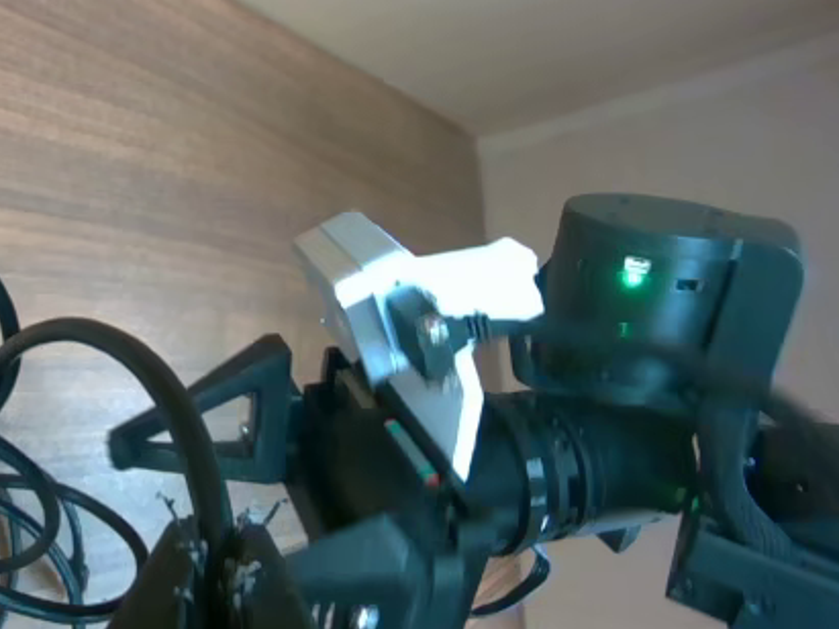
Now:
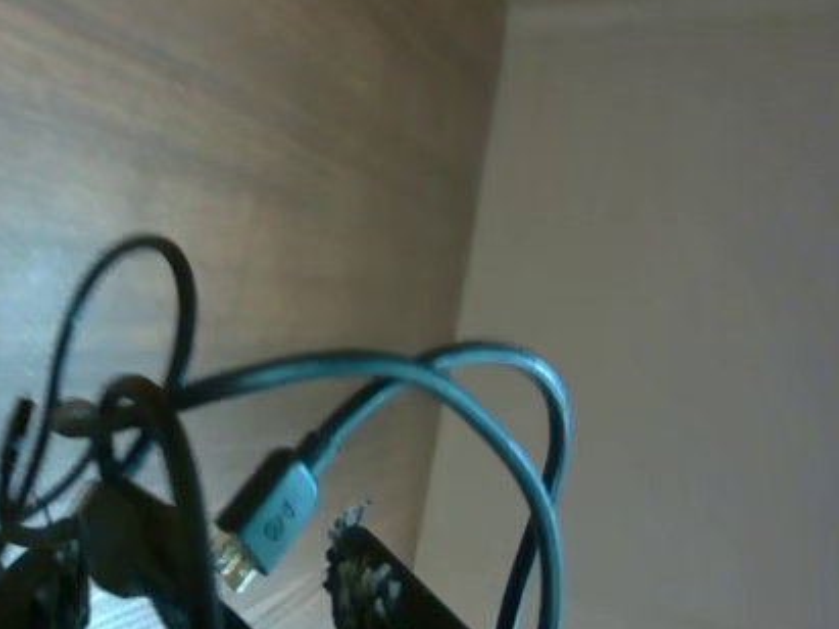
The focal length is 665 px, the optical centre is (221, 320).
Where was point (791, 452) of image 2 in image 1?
hidden
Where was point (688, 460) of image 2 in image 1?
hidden
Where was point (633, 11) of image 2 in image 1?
[572, 122]
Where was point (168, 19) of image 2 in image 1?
[216, 214]
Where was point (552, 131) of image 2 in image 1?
[537, 224]
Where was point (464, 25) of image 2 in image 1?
[439, 162]
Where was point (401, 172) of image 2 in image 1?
hidden
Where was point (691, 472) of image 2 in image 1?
hidden
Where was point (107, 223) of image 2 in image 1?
[199, 348]
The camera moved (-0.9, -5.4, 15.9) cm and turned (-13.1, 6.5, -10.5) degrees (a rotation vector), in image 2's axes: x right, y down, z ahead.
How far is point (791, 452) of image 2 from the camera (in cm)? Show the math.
In image 1: hidden, so can't triangulate
Depth: about 64.1 cm
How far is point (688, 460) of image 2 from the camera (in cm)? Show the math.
In image 1: hidden, so can't triangulate
Depth: about 68.8 cm
